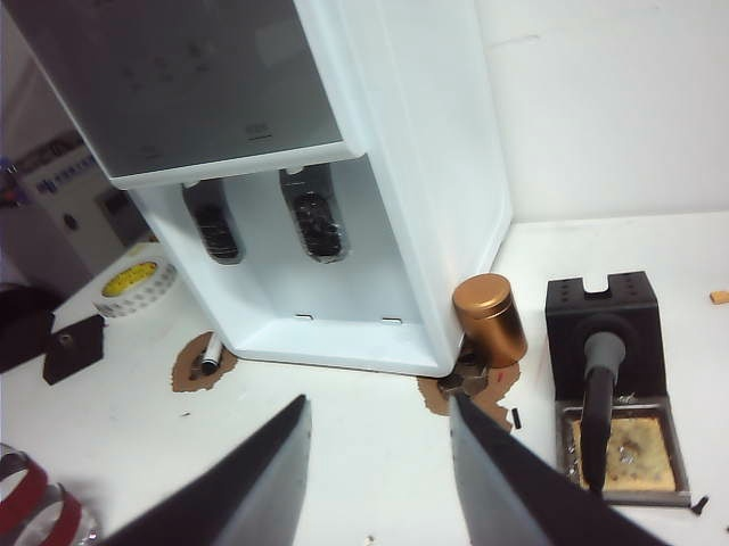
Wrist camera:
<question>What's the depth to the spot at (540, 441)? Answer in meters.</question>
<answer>0.364</answer>
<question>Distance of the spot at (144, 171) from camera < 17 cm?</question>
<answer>no</answer>
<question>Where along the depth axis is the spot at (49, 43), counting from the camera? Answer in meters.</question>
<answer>0.354</answer>
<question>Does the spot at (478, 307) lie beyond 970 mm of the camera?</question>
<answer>no</answer>
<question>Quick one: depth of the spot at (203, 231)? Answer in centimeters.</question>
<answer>43.4</answer>
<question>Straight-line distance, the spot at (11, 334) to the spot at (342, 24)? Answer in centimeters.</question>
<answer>73.1</answer>
